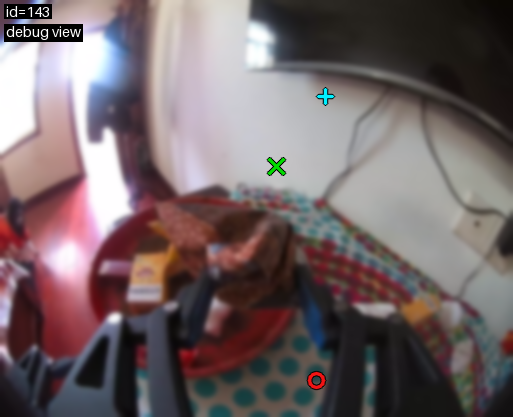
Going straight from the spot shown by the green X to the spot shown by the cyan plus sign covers 24.5 centimetres.
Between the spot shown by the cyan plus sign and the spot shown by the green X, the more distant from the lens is the spot shown by the green X.
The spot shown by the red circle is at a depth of 16.1 centimetres.
